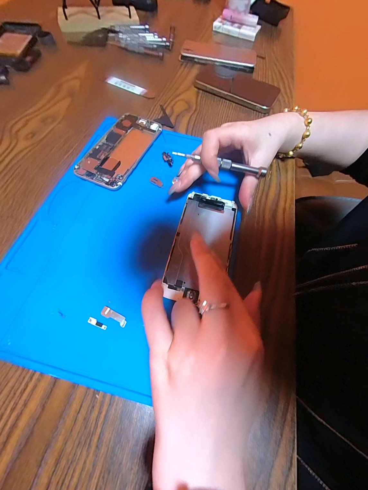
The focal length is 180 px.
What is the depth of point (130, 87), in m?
0.327
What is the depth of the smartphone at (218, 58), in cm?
38.1
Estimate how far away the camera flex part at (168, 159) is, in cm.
25.7
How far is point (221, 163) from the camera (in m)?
0.197
